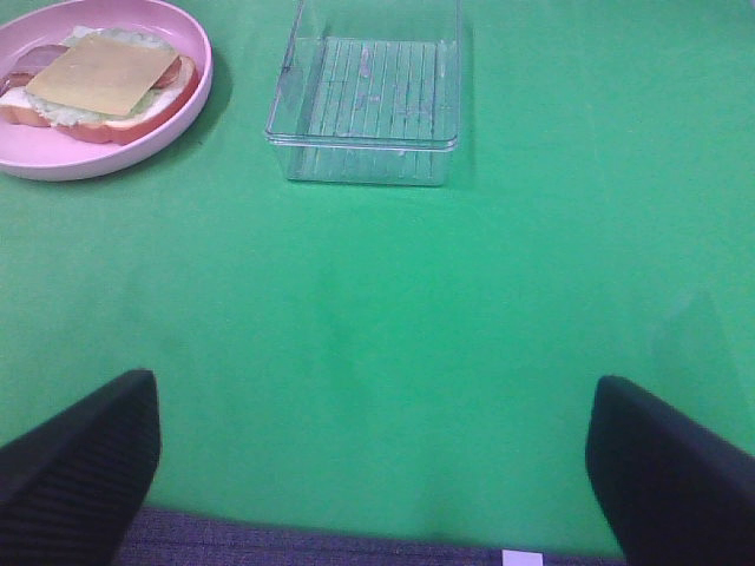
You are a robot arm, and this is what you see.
I need to move sideways to line up with the ribbed tray near (365, 105), and the move is 0.2 centimeters to the left.
The gap from the gripper tips to the plate near (118, 158) is around 36.6 centimeters.
Looking down the gripper's axis, the fingertips are behind the ribbed tray near (365, 105) by 38.2 centimeters.
